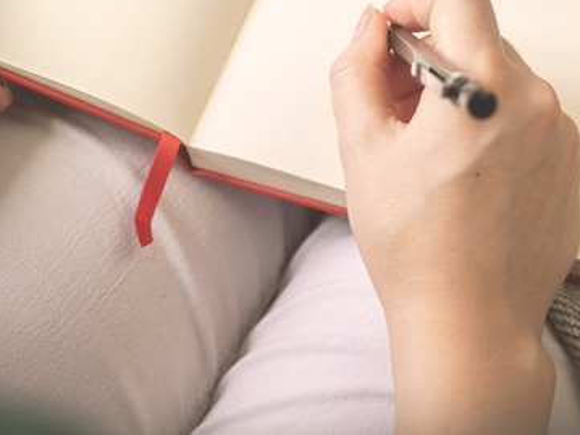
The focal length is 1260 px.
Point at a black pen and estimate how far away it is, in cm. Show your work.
Position in the image: (440, 73)
Opposite edges: (388, 33), (491, 114)
Apparent size = √((491 − 388)² + (114 − 33)²) = 131 px
Actual size ≈ 4.3 cm
Distance = focal length × actual size / apparent size = 1260 × 4.3 / 131 = 41.4 cm
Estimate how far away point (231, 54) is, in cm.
50.5
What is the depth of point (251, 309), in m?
0.540
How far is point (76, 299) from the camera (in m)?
0.480
